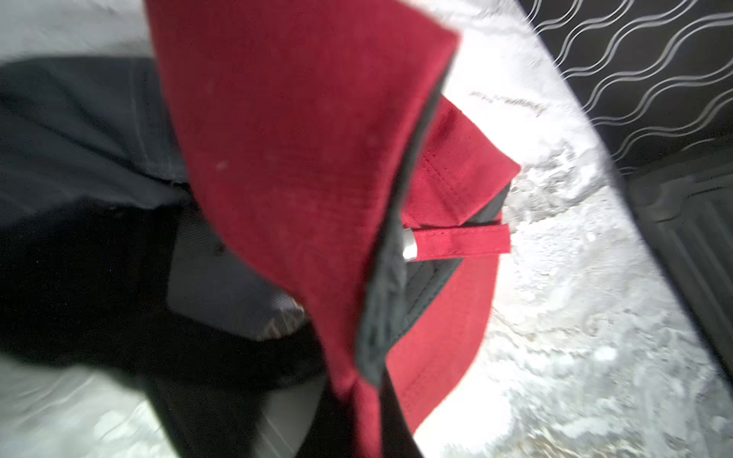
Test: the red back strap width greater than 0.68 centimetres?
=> yes
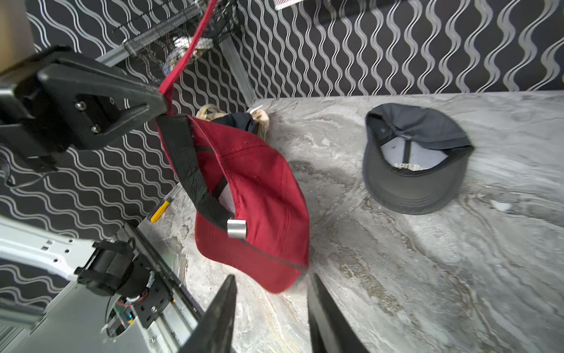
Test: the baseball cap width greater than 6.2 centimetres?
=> yes
